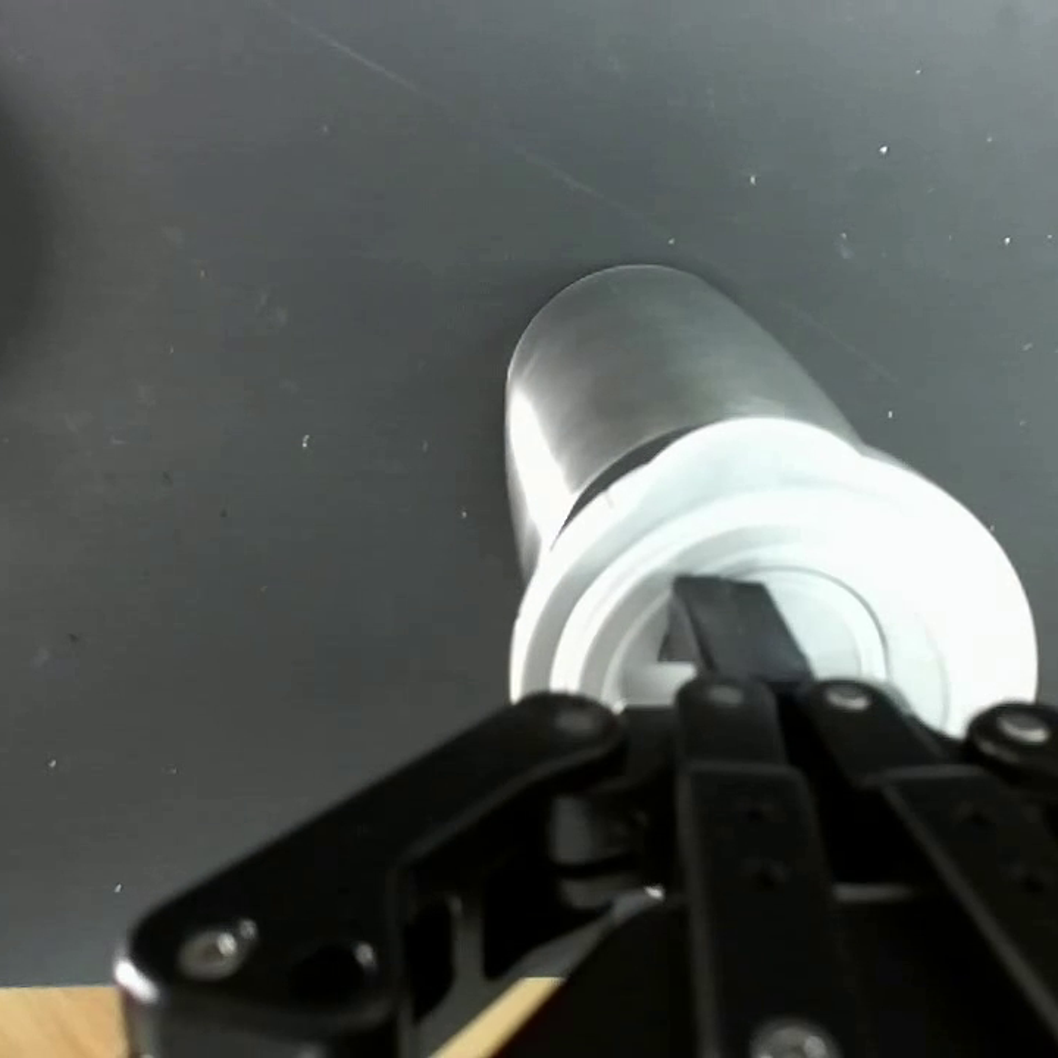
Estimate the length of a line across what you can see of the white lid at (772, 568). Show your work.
Physical size ≈ 7.5 cm
Edge pixels: (548, 550), (1022, 589)
Size in the image = √((1022 - 548)² + (589 - 550)²) = 476 px
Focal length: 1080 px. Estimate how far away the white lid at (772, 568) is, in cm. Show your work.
Distance = focal length × physical size / size in the image = 1080 × 7.5 / 476 = 17.0 cm
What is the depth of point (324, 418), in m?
0.403
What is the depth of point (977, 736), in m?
0.121
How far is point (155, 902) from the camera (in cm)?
47.9
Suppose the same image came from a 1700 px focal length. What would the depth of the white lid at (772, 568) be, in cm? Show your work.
Distance = focal length × physical size / size in the image = 1700 × 7.5 / 476 = 26.8 cm
